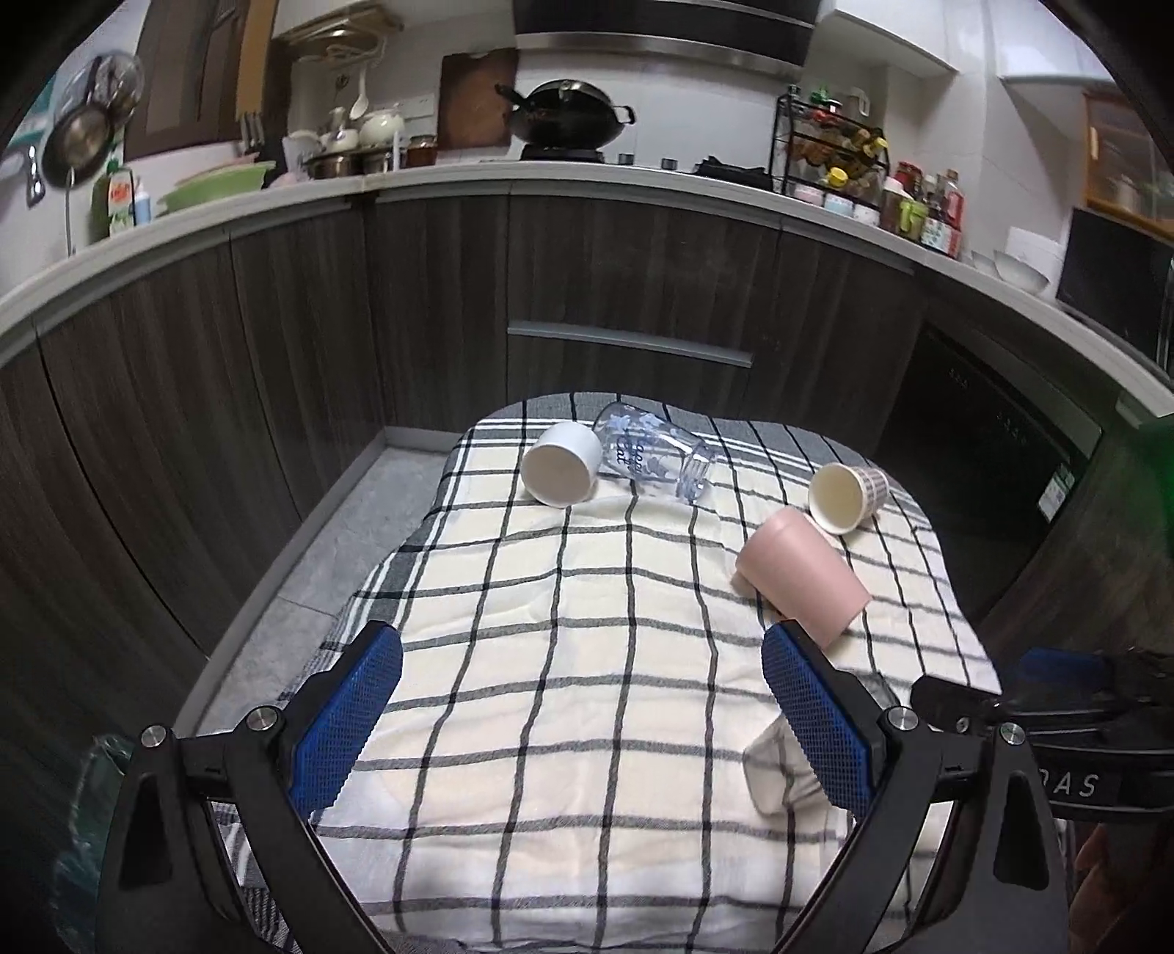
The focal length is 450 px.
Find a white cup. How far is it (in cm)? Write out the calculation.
Location: (562, 464)
Edge pixels: (548, 505), (575, 422)
Span in the image = √((575 - 548)² + (505 - 422)²) = 87 px
Real span ≈ 8.3 cm
Depth = focal length · real span / span in the image = 450 · 8.3 / 87 = 42.9 cm
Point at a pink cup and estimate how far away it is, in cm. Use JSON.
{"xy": [804, 577], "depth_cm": 31.4}
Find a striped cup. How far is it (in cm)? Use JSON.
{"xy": [848, 496], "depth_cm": 40.8}
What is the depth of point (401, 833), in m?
0.192
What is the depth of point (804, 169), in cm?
100.6
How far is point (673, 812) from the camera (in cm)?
21.9
